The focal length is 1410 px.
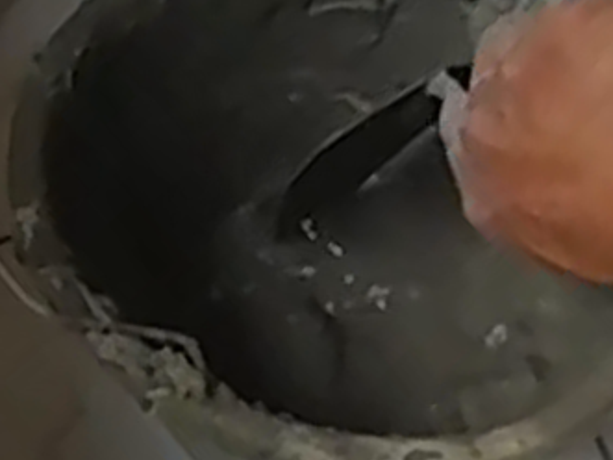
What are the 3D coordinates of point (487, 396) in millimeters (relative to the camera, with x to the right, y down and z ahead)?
(70, 64, 559)

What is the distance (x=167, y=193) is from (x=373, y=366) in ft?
0.380

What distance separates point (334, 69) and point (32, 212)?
0.184 metres

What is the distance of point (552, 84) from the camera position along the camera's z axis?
386mm

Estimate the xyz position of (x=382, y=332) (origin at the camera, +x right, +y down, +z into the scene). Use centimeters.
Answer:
(3.3, 4.4, 61.8)

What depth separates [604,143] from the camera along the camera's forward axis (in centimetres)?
36.9

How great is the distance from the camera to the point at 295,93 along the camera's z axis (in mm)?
629

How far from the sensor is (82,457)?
0.605m

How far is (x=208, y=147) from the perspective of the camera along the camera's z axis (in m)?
0.618

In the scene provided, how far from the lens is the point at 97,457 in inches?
23.85

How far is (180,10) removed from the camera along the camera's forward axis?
574mm

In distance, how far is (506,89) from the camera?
1.315 ft

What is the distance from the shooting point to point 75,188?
22.69 inches

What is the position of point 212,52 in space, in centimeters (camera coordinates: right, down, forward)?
(-4.0, -7.5, 59.2)

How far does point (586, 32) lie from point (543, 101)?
22mm

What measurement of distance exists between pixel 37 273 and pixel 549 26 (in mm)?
200
